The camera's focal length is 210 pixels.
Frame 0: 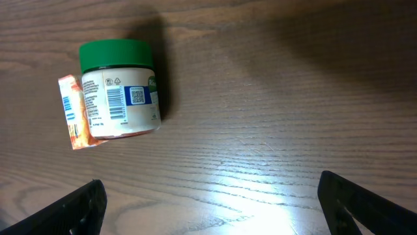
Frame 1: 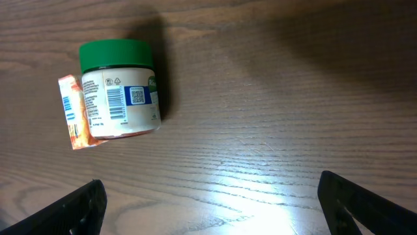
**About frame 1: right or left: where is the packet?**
left

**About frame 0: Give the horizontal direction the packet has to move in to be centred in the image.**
right

